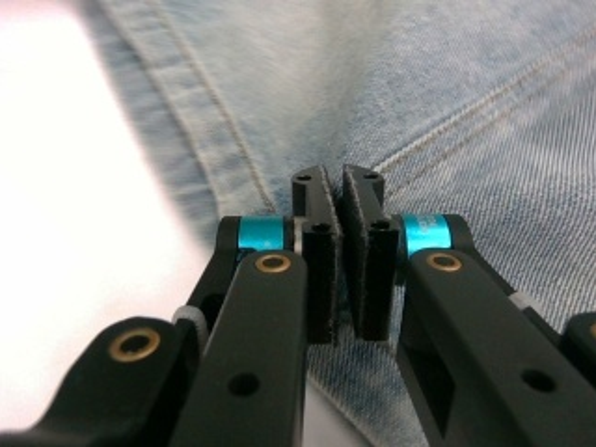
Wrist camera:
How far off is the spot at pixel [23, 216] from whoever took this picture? around 153 millimetres
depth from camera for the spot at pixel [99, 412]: around 49 millimetres
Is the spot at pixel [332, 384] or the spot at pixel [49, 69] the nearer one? the spot at pixel [332, 384]
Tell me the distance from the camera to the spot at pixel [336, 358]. around 103 millimetres
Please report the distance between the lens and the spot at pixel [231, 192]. around 134 millimetres
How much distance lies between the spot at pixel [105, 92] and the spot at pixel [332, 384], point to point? around 148 millimetres
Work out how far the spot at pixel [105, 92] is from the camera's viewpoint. around 170 millimetres
